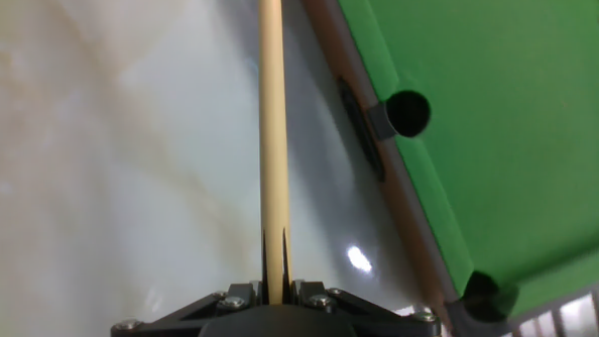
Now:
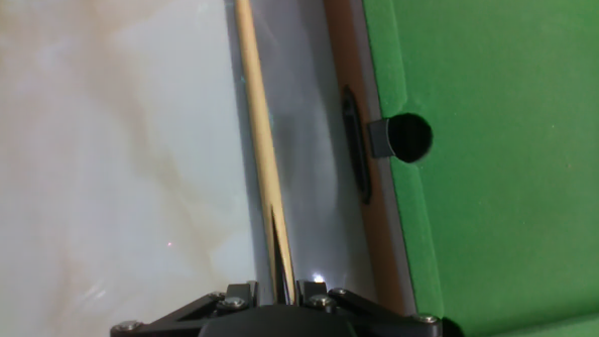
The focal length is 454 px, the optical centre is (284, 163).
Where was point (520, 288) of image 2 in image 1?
[542, 229]
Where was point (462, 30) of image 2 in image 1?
[438, 1]
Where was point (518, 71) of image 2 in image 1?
[499, 27]
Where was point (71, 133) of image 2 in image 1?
[100, 174]
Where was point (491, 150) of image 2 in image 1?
[488, 108]
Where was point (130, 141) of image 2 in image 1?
[154, 170]
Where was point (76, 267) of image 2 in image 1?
[132, 293]
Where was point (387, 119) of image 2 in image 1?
[384, 102]
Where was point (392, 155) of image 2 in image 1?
[396, 134]
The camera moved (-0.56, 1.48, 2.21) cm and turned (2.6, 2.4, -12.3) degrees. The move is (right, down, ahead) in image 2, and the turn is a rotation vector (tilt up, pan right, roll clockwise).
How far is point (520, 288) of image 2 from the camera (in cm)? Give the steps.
In image 1: (542, 229)
Lens distortion: small
Without the rotation = (542, 229) rotated by (-2.6, -2.4, 12.3) degrees = (498, 299)
Shift in x = 498 − 520 = -22 px
Pixels from centre = 498 − 284 = 214 px
Depth = (focal length × move right − pixels from centre × move ahead) ÷ shift = (454 × (-0.56) − 214 × 2.21) ÷ (-22) = (-254.24 − 472.94) ÷ (-22) = -727.18 ÷ (-22) = 33.1 cm
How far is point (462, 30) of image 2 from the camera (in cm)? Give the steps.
In image 1: (438, 1)
Lens distortion: small
Without the rotation = (438, 1) rotated by (-2.6, -2.4, 12.3) degrees = (443, 59)
Shift in y = 59 − 30 = 29 px
Pixels from centre = 59 − 163 = -104 px
Depth = (focal length × move down − pixels from centre × move ahead) ÷ shift = (454 × 1.48 − (-104) × 2.21) ÷ 29 = (671.92 − (-229.84)) ÷ 29 = 901.76 ÷ 29 = 31.1 cm
